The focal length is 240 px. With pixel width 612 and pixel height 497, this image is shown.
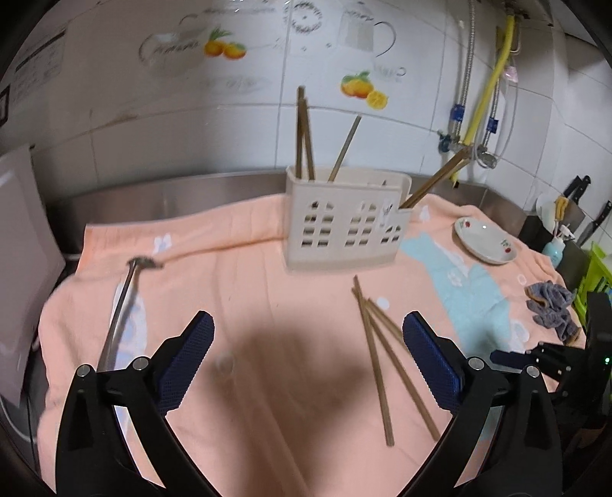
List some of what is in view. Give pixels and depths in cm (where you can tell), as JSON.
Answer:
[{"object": "small white dish", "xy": [486, 240], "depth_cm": 48.1}, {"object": "metal ladle", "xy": [113, 327], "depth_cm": 19.9}, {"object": "cream utensil holder", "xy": [346, 220], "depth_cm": 30.5}, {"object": "peach towel", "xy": [267, 313], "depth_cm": 27.9}, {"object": "grey rag", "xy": [551, 310]}]

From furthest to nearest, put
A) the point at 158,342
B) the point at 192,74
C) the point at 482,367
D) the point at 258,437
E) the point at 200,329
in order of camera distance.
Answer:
the point at 192,74 > the point at 158,342 > the point at 258,437 > the point at 200,329 > the point at 482,367

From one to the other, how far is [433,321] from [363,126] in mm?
350

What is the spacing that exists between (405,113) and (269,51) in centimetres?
28.4

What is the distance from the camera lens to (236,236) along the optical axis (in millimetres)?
360

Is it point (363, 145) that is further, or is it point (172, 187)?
point (363, 145)

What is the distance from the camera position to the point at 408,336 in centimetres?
10.1

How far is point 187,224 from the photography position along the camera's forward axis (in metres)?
0.349

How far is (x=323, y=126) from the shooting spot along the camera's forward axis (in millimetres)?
366

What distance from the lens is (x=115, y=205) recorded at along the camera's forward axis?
0.294 metres

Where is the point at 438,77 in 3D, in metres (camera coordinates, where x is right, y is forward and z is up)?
(0.280, 0.346, 0.363)

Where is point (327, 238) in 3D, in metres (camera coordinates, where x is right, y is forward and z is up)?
(0.026, 0.319, 0.012)

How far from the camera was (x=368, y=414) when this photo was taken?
18.4 centimetres

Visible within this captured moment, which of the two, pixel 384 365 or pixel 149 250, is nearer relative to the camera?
pixel 384 365

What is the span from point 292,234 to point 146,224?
0.254 meters

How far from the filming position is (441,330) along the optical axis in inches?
10.94

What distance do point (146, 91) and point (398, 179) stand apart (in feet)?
1.405

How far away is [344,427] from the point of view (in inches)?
6.79
